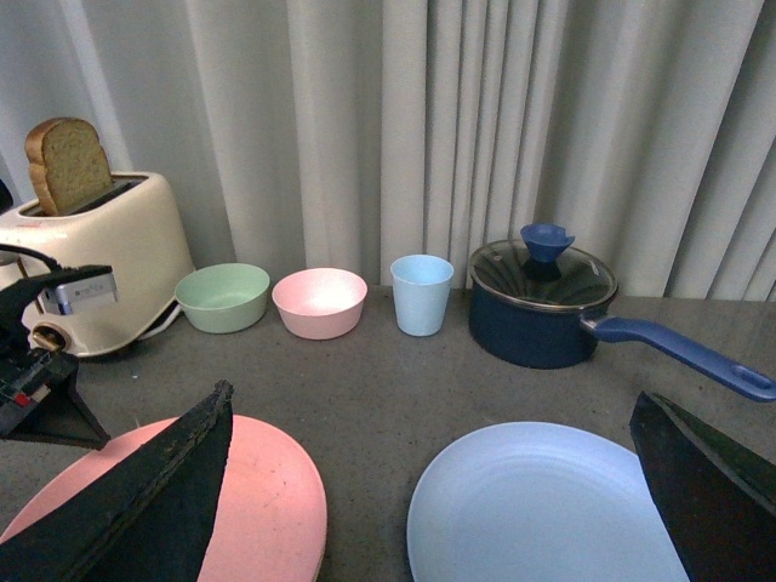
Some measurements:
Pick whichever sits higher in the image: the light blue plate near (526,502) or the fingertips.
the fingertips
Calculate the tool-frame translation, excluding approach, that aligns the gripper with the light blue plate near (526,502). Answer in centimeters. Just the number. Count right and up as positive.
(10.3, -26.7)
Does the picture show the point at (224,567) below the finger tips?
yes
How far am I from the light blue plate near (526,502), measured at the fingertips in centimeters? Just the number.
33.6
